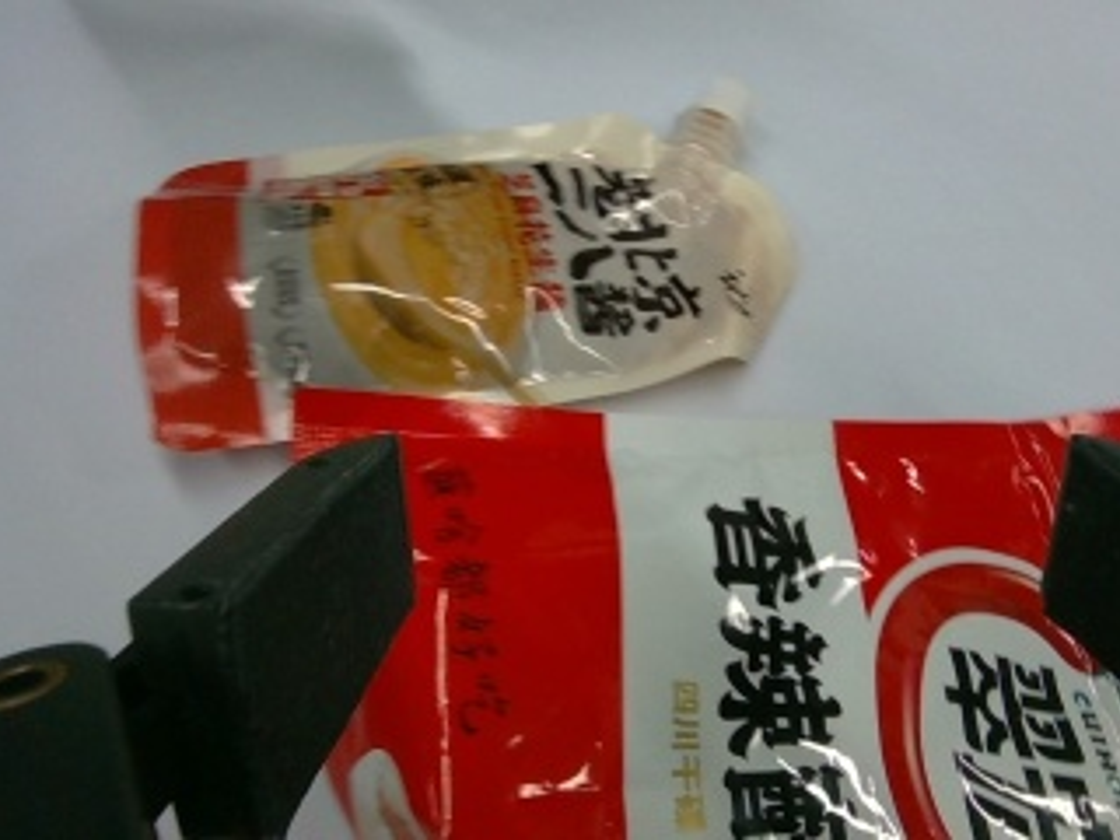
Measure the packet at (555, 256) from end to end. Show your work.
Physical size ~ 16.1 cm
Edge pixels: (140, 321), (783, 221)
Size in pixels = sqrt((783 - 140)**2 + (321 - 221)**2) = 651 px
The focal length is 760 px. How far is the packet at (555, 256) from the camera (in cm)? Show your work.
Depth = focal length * physical size / size in pixels = 760 * 16.1 / 651 = 18.8 cm
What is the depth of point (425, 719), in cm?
12.8
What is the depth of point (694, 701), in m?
0.145
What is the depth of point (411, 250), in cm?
18.1
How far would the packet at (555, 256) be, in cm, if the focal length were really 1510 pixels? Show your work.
Depth = focal length * physical size / size in pixels = 1510 * 16.1 / 651 = 37.3 cm
